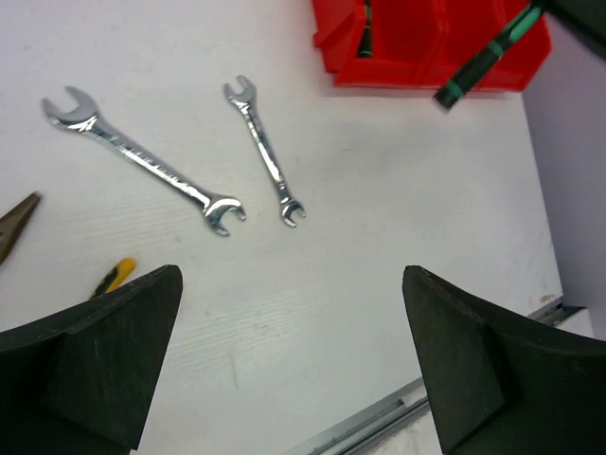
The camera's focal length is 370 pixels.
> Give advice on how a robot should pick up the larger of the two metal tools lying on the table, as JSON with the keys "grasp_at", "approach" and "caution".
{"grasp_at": "middle of the handle", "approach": "from above, with the fingers closing across the narrow width of the handle", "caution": "the smooth metal may slip, so grip firmly and keep it level"}
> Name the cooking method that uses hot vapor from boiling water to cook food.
Steaming
> How distant is the bigger wrench at pixel 143,161 from the gripper fingertips?
around 20.6 cm
> Range to the smaller wrench at pixel 268,155?
around 35.7 cm
> Is the smaller wrench at pixel 268,155 right of the gripper or left of it?
left
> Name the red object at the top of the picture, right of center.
It is a red plastic bin or tray with compartments.
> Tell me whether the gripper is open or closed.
The gripper is open, with a wide gap between its fingers.
